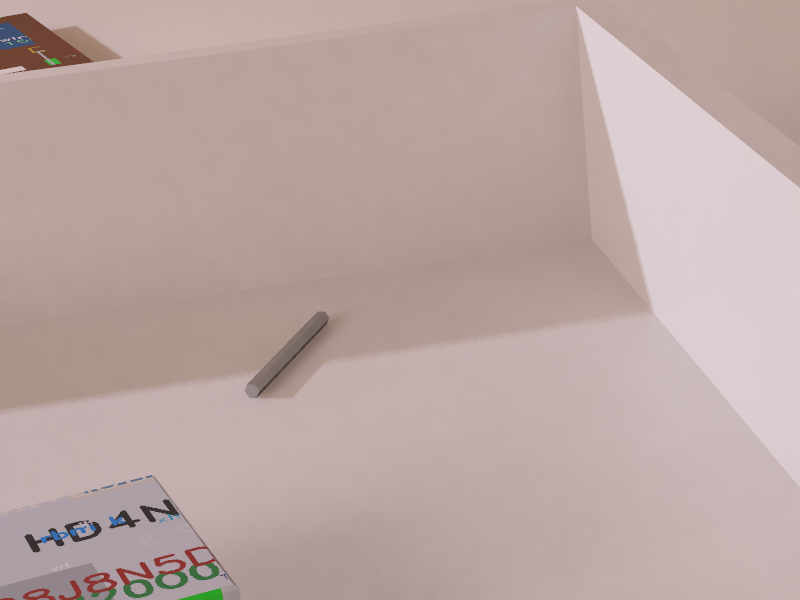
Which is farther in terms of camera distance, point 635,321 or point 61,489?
point 635,321

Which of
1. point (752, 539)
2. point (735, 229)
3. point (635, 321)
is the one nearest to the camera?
point (752, 539)

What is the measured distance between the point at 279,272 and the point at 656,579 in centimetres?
22.1

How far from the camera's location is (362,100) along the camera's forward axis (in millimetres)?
618

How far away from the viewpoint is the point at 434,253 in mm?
637

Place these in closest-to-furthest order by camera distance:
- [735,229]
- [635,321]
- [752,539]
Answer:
[752,539] < [735,229] < [635,321]

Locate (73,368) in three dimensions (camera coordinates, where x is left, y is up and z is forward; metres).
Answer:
(0.090, -0.019, 0.584)

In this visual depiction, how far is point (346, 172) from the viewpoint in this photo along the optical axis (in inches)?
24.58

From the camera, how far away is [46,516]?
0.426 m

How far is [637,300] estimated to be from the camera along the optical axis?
59.2 centimetres

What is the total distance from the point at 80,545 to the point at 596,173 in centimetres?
25.9

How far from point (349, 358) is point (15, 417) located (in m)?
0.090

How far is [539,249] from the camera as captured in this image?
25.19 inches

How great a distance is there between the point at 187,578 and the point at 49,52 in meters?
0.564

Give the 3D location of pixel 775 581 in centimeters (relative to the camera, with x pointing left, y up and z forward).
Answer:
(-7.7, -5.8, 43.4)

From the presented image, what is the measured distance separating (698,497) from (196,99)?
211mm

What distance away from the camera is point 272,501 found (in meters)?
0.493

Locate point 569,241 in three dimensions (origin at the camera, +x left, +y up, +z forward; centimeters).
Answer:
(-5.1, 1.8, 64.3)

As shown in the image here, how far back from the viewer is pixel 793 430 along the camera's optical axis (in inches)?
18.58

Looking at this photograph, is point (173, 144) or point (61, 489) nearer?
point (61, 489)

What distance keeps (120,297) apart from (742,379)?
0.668 ft

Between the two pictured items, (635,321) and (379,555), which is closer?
(379,555)

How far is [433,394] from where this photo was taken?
543 millimetres
